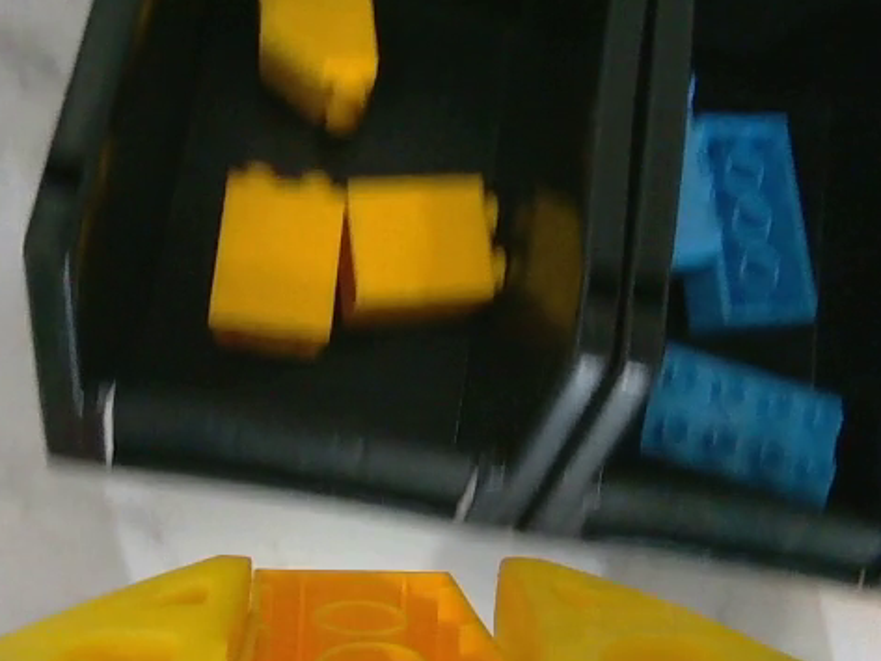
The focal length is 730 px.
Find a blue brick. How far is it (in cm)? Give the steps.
Pixel: (757, 283)
Endpoints: (735, 116), (754, 327)
Apparent span = sqrt((754 - 735)^2 + (327 - 116)^2) = 212 px
Actual span ≈ 6.8 cm
Distance from the camera = focal length * actual span / apparent span = 730 * 6.8 / 212 = 23.4 cm
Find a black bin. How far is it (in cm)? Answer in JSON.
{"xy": [509, 26], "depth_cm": 24.5}
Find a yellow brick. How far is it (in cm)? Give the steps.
Pixel: (319, 51)
Endpoints: (259, 49), (377, 49)
Apparent span = 377 - 259 = 118 px
Actual span ≈ 3.5 cm
Distance from the camera = focal length * actual span / apparent span = 730 * 3.5 / 118 = 21.7 cm
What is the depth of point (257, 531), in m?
0.213
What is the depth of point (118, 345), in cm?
18.8
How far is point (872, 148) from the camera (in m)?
0.233
